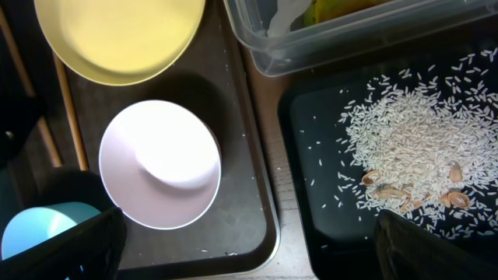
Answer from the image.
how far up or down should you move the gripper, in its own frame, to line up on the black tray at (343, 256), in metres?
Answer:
0.144 m down
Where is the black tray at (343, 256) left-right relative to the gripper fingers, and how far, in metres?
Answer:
0.098 m right
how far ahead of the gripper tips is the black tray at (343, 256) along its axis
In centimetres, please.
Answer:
11.2 cm
